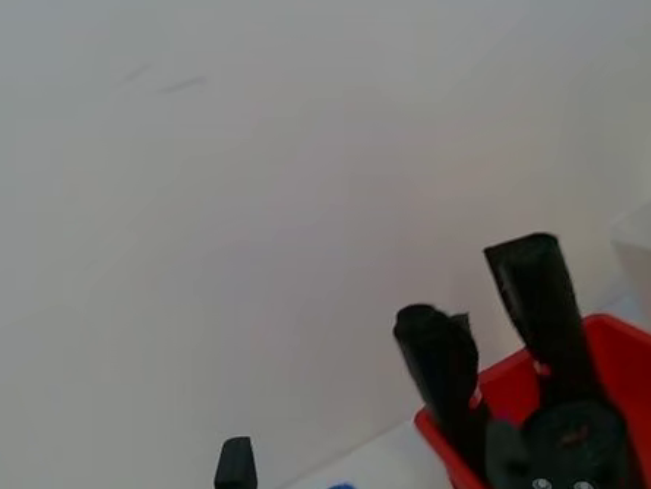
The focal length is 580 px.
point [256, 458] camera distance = 20 inches
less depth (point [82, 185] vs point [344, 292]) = point [82, 185]
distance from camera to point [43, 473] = 18 inches
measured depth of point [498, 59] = 19 inches
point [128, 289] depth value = 18 inches
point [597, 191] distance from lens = 22 inches
